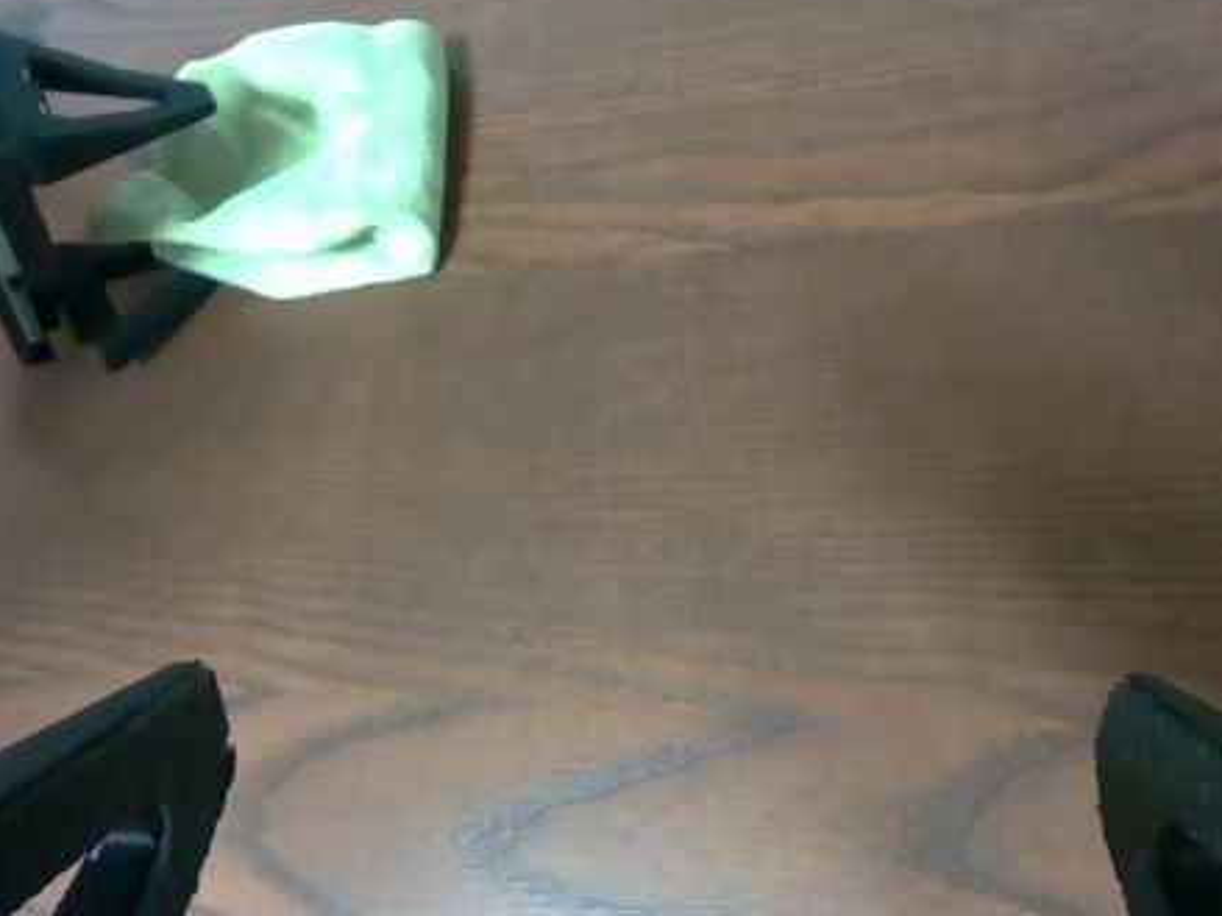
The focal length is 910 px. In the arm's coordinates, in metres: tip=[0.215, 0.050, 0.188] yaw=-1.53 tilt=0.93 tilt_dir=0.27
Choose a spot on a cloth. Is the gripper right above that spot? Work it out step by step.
Cloth: pixel (282, 201)
Spot straight below the gripper: (846, 823)
Error right in the image ≈ -0.210 m
Error up in the image ≈ 0.237 m
Image right, in the arm's axes = (cos(yaw), sin(yaw)) = (cos(-1.53), sin(-1.53)) = (0.041, -0.999)
Image up, in the arm's axes = (-sin(yaw), cos(yaw)) = (0.999, 0.041)
Move = error right × image right + error up × image up = -0.210 × (0.041, -0.999) + 0.237 × (0.999, 0.041) = (0.228, 0.220) m
Target = tip + move = (0.215, 0.050) + (0.228, 0.220) = (0.443, 0.270) m
Distance to move = √(0.228² + 0.220²) = 0.317 m
Lined up (within 0.02 m)? 0.317 ≥ 0.02, so no
